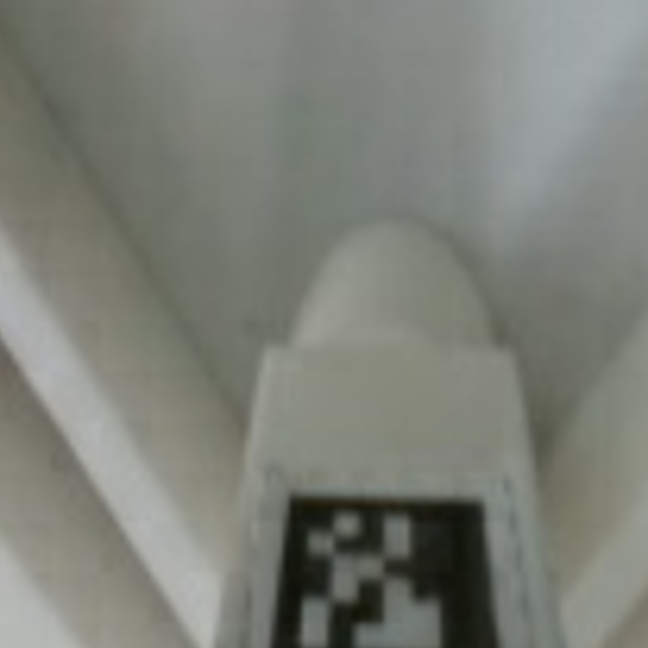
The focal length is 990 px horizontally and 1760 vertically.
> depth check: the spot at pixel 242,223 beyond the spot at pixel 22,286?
Yes
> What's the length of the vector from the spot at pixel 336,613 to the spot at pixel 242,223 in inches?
Roughly 2.9 inches
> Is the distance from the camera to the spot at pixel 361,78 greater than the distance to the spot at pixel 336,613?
Yes
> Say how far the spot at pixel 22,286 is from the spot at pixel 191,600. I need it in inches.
Roughly 1.3 inches
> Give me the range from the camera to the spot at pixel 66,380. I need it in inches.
Roughly 5.2 inches
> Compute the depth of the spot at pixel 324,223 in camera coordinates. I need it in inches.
Roughly 5.9 inches
